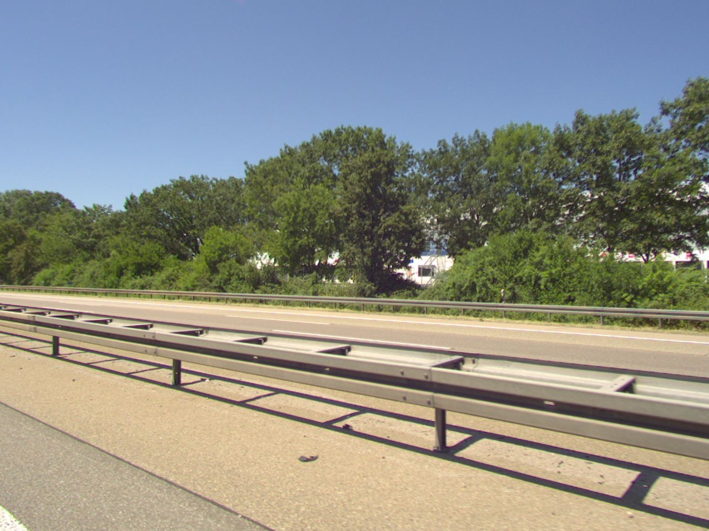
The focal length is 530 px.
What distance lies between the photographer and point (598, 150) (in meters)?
35.2

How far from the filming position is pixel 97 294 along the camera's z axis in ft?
157

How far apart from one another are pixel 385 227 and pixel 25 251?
2345 inches

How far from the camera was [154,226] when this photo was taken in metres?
67.2

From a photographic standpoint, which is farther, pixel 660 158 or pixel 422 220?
pixel 660 158

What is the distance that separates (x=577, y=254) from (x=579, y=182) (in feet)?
46.5

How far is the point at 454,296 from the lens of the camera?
27381mm

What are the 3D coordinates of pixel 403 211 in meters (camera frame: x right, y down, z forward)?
(2.81, -3.01, 30.52)

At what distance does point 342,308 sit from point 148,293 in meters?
25.0

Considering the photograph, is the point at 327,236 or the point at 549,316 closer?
the point at 549,316

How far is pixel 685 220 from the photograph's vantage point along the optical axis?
35308 millimetres

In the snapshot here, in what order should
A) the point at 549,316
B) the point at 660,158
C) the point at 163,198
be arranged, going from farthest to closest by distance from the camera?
the point at 163,198 → the point at 660,158 → the point at 549,316

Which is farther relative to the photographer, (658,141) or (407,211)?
(658,141)

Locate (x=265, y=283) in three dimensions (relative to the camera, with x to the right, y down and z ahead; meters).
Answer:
(-6.27, 1.26, 37.33)

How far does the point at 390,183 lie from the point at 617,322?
15098 millimetres

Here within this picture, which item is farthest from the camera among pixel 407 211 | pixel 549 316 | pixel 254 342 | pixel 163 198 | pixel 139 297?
pixel 163 198

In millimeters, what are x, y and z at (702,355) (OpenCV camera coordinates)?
(7540, 1910, 11676)

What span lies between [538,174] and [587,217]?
15.9 feet

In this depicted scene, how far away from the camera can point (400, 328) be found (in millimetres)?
18081

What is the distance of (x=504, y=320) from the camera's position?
2488cm

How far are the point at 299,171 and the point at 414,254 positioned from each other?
70.5ft

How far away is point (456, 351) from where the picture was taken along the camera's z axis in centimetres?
1139

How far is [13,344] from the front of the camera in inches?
440
